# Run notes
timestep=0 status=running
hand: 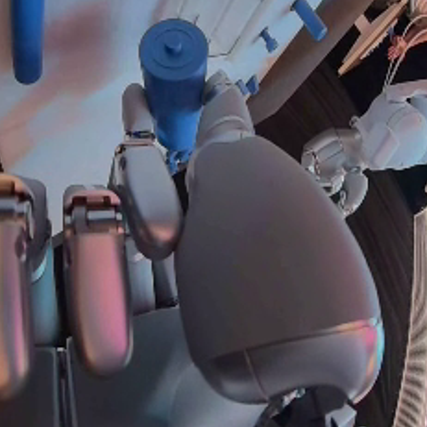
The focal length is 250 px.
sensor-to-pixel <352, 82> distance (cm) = 205
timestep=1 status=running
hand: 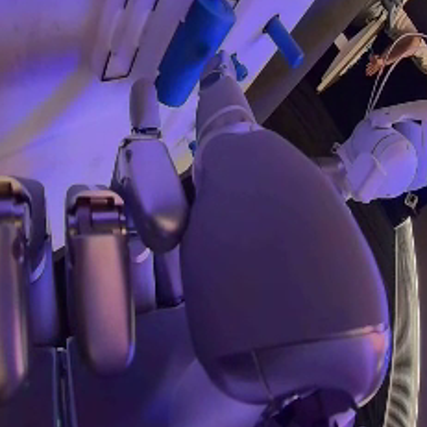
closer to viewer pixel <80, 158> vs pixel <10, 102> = pixel <10, 102>
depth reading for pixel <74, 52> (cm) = 10
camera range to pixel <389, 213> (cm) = 245
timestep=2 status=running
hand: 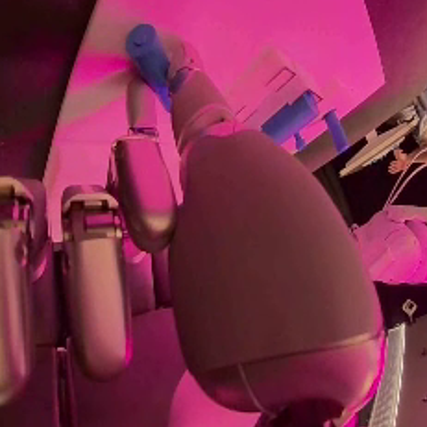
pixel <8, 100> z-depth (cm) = 9
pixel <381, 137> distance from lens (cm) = 143
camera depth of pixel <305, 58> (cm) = 17
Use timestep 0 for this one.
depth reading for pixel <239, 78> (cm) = 30
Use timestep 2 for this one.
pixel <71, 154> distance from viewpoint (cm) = 15
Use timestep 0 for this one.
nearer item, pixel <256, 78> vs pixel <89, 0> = pixel <89, 0>
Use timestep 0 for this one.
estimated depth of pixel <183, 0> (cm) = 12
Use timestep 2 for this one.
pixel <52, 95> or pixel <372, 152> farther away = pixel <372, 152>
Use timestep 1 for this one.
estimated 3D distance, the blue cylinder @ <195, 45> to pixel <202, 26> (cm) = 1
